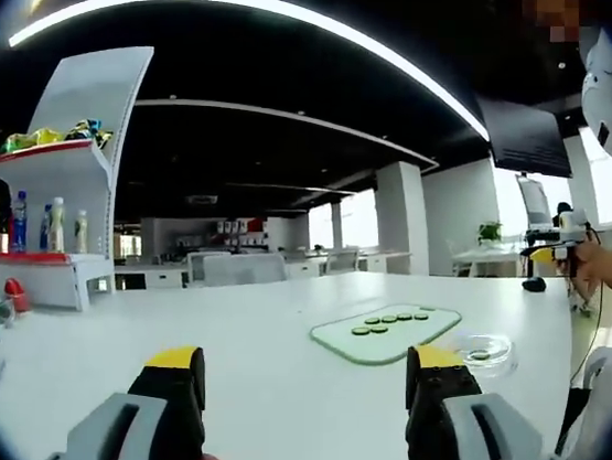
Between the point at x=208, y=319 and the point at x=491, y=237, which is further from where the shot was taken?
point at x=491, y=237

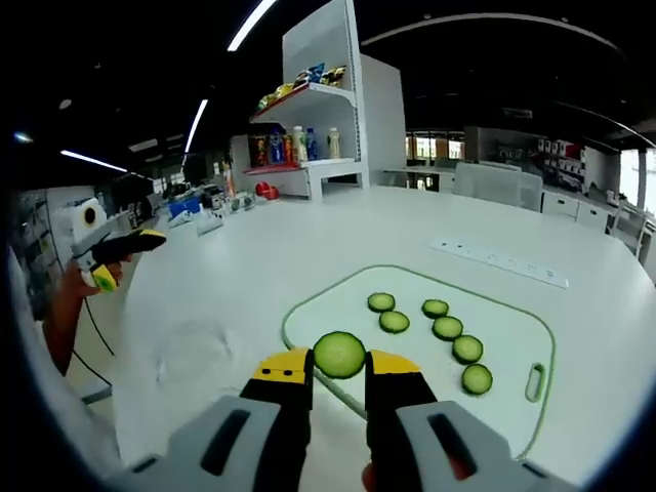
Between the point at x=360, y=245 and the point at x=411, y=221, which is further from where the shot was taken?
point at x=411, y=221

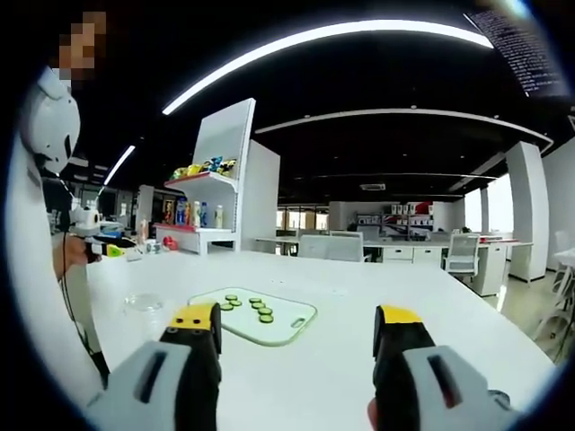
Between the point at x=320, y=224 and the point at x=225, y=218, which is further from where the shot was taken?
point at x=320, y=224

